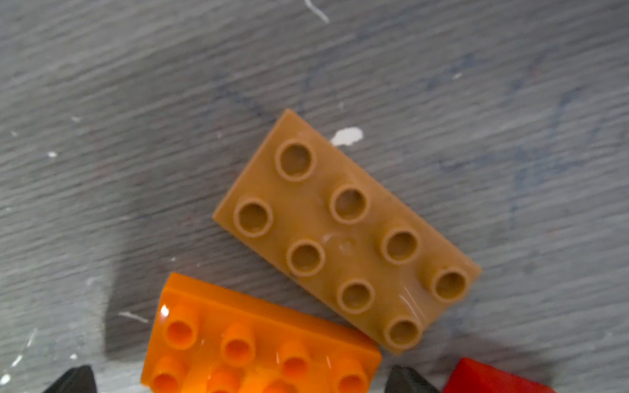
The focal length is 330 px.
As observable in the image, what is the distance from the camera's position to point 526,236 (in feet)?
0.33

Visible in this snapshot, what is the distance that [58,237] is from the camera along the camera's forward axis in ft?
0.26

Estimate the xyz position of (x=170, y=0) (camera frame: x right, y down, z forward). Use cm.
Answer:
(-3.4, -4.3, 7.1)

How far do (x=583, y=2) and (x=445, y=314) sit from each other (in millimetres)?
77

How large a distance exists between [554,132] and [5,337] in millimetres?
164

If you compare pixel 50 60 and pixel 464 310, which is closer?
pixel 50 60

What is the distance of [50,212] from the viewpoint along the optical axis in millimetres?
78

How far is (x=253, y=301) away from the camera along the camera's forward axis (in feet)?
0.30

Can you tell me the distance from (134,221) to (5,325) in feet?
0.18

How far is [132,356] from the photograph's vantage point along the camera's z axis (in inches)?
3.64

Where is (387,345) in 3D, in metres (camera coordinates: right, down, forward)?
(0.018, 0.036, 0.090)

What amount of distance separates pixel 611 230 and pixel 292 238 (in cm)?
8.5

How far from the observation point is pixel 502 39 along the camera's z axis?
8.5 cm

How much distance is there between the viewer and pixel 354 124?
0.277ft

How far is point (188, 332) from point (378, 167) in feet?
0.21

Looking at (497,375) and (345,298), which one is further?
(497,375)

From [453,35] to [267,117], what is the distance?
0.05m

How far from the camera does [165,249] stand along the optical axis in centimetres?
8.6

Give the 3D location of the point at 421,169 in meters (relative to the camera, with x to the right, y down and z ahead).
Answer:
(0.026, -0.006, 0.090)

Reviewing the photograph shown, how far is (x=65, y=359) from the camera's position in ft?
0.29
